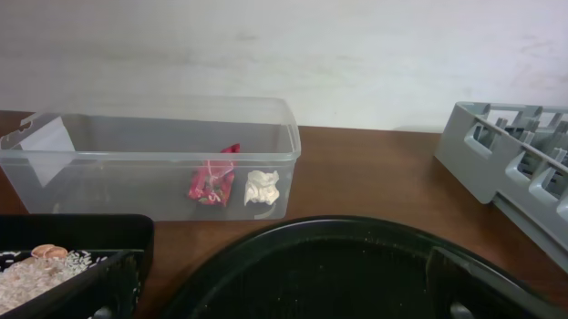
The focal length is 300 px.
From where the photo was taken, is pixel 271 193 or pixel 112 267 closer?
pixel 112 267

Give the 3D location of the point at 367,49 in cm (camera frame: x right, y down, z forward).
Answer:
(16.1, -21.0, 56.5)

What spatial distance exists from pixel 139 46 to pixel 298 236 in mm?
460

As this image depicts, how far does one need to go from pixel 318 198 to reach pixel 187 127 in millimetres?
232

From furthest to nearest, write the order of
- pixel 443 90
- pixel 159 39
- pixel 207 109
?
pixel 443 90
pixel 159 39
pixel 207 109

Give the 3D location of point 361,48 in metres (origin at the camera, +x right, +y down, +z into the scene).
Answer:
(0.148, -0.211, 0.564)

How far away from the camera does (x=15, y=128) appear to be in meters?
0.53

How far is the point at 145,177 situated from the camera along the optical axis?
30.1 cm

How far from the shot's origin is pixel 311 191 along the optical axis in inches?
16.65

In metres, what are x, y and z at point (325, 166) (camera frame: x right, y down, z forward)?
(0.067, 0.011, 0.488)

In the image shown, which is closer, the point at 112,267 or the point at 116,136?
the point at 112,267

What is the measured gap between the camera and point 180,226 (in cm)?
34.5

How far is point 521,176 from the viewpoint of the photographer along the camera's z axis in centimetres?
36.2

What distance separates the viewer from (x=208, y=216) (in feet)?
1.13

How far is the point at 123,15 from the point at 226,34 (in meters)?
0.18

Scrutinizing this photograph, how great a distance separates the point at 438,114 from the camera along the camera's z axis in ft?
2.08

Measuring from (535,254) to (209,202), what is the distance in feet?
1.25

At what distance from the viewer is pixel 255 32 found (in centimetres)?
54.3

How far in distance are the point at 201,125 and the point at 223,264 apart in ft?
0.82

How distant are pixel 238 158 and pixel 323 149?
0.874 feet

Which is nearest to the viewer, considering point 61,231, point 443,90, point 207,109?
point 61,231

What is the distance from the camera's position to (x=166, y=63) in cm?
56.2

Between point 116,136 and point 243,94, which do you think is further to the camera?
point 243,94
